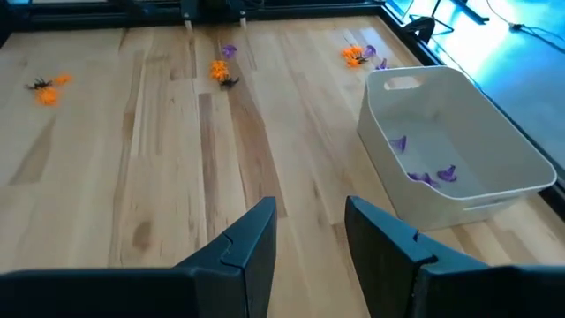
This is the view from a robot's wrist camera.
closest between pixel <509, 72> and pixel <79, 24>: Pixel <79, 24>
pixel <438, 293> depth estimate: 5.2 centimeters
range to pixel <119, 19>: 53.7 centimeters
